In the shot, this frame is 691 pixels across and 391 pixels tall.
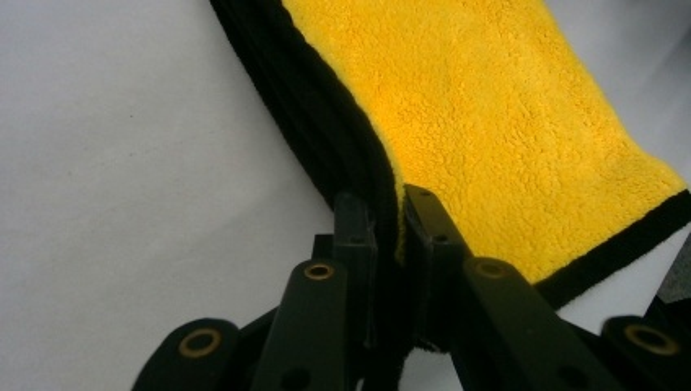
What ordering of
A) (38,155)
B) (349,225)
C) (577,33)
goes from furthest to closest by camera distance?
1. (577,33)
2. (38,155)
3. (349,225)

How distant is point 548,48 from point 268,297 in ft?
0.55

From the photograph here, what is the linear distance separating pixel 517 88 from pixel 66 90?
0.584 feet

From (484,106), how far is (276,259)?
0.10 m

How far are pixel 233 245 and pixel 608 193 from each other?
0.475 ft

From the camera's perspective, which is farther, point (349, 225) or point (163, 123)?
point (163, 123)

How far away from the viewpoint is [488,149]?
13.5cm

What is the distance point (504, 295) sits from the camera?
0.06m

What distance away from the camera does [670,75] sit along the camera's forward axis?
196 mm

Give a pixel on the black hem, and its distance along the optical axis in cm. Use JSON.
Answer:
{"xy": [326, 139], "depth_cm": 11.6}

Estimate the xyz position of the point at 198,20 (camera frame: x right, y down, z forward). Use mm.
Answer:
(-62, -74, 147)

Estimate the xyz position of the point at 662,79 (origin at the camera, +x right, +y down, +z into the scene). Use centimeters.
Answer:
(17.4, -6.4, 19.3)

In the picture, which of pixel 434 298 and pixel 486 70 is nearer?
pixel 434 298

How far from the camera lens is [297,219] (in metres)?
0.12

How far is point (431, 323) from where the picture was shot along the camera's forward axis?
0.08 metres

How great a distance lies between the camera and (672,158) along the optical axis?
0.17 metres

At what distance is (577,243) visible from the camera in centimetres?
12.6

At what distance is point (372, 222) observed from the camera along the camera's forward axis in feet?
0.30
